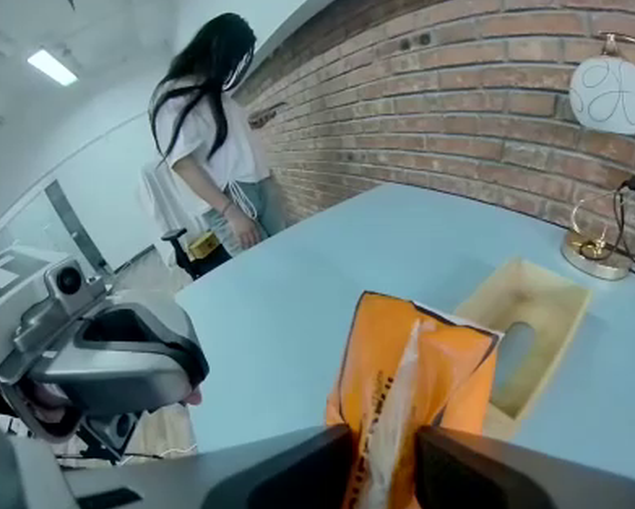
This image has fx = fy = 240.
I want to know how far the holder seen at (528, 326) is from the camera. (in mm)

Somewhere near 247 millimetres.

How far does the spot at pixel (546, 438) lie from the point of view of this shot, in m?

The depth is 0.132 metres.

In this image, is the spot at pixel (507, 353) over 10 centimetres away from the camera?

yes

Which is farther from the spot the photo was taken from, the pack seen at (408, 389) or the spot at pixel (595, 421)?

The spot at pixel (595, 421) is the more distant one.

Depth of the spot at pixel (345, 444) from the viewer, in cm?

About 8.5 centimetres from the camera.

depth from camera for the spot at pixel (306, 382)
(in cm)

Maybe 31.5 centimetres.

